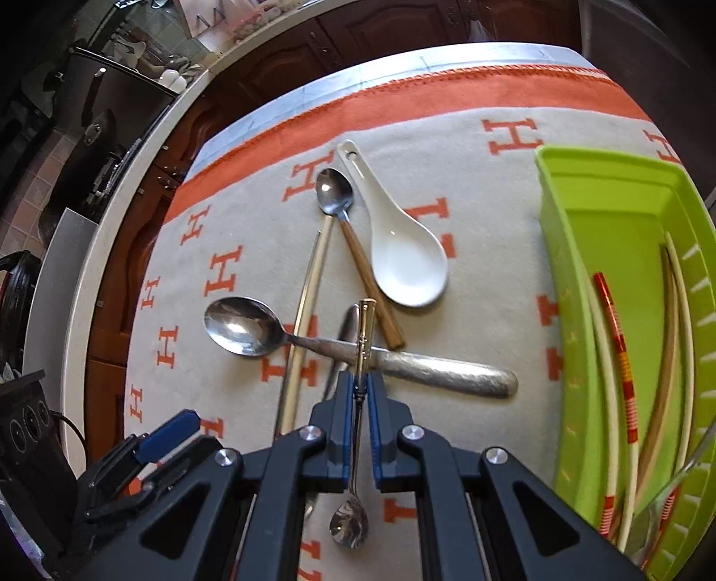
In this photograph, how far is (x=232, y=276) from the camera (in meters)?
0.218

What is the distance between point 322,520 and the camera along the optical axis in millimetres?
128

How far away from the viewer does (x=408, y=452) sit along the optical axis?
7.5 cm

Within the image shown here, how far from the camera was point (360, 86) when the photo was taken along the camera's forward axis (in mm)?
249

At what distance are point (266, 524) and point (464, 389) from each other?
4.27 inches

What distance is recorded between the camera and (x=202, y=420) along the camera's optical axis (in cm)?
18.9

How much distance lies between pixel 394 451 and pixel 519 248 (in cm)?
12.4

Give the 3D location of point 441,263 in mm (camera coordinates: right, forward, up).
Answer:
(44, 139, 24)

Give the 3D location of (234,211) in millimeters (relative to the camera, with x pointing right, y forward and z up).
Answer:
(-129, 251, 100)

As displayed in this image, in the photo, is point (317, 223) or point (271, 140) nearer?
point (317, 223)

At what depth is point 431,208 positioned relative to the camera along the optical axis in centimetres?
16.1

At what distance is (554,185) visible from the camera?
0.088 m

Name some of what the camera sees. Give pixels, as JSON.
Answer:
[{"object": "small gold-handled spoon", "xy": [356, 447]}, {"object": "green tray", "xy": [577, 250]}]

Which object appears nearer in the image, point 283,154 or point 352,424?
point 352,424

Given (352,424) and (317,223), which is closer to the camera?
(352,424)

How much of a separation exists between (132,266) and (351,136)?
0.453 meters

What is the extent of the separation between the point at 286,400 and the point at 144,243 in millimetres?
482

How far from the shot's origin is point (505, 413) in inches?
4.43
